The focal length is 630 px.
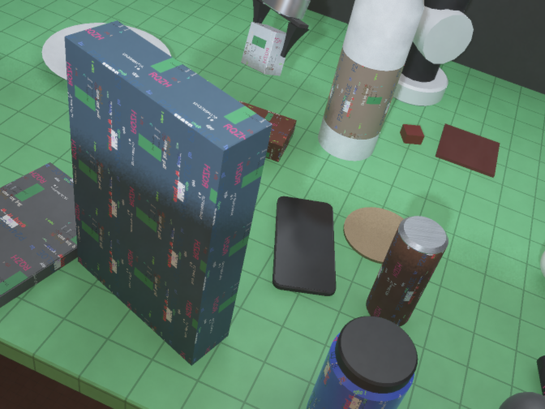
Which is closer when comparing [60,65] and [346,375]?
[346,375]

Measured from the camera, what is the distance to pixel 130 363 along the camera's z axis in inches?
24.58

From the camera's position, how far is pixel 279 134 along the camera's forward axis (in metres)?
0.890

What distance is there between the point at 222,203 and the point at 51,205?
1.085 feet

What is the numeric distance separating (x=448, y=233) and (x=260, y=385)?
1.179ft

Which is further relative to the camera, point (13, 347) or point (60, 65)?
point (60, 65)

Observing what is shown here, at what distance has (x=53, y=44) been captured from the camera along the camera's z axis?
3.229 ft

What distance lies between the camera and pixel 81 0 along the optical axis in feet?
3.701

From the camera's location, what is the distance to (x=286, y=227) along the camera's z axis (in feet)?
2.585

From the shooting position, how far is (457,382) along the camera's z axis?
0.672 metres

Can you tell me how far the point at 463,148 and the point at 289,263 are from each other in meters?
0.406

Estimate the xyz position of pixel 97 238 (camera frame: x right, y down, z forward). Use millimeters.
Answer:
(-178, 35, 645)

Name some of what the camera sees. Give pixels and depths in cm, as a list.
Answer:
- can [406, 269]: 64.2 cm
- tile [468, 150]: 98.7 cm
- box [161, 183]: 51.8 cm
- coaster [371, 232]: 81.4 cm

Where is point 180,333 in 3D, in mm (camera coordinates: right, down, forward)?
(-90, 126, 616)

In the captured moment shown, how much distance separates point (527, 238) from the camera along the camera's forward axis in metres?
0.865

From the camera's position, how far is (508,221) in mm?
884

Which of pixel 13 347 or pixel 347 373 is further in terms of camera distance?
pixel 13 347

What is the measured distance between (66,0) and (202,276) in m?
0.777
